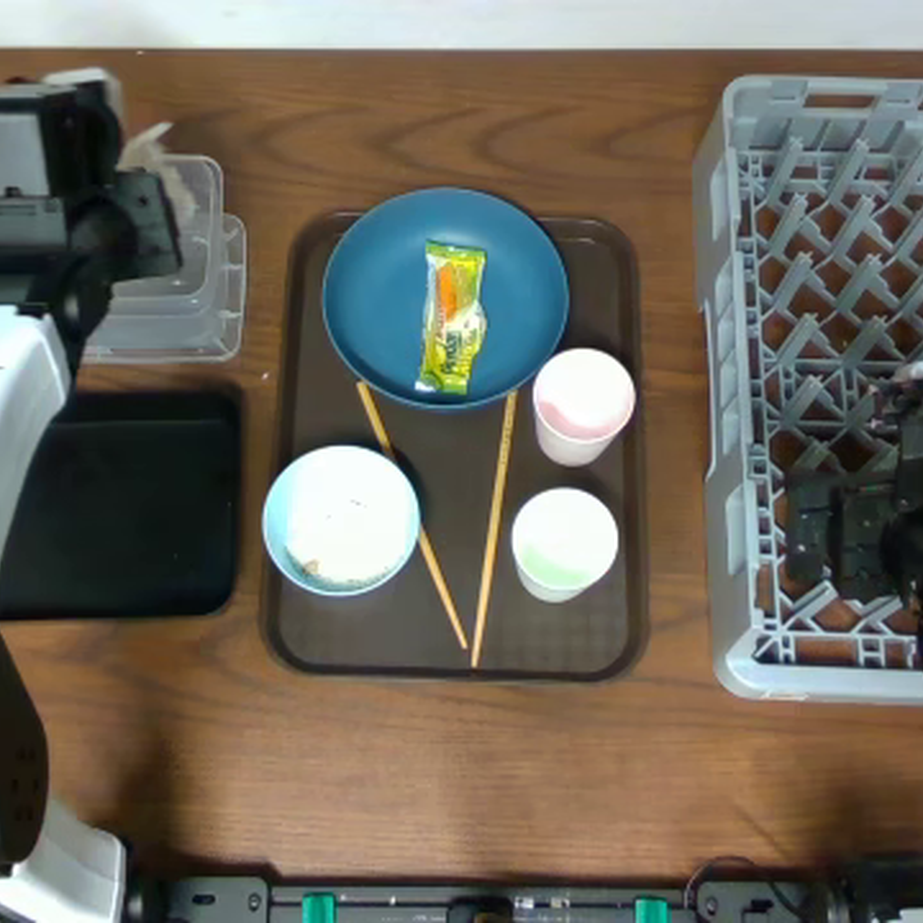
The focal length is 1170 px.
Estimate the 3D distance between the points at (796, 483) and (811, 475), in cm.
1.3
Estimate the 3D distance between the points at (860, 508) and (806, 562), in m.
0.056
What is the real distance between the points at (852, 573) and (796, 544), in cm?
3.4
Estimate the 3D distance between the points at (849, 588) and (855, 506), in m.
0.051
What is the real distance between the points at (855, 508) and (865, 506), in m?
0.006
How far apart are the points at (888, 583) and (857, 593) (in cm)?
1.8
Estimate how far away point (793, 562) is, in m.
0.675
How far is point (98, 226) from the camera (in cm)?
69.7
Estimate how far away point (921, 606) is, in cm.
59.5
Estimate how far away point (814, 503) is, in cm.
65.3
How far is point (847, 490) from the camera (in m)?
0.634
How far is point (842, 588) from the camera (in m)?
0.652
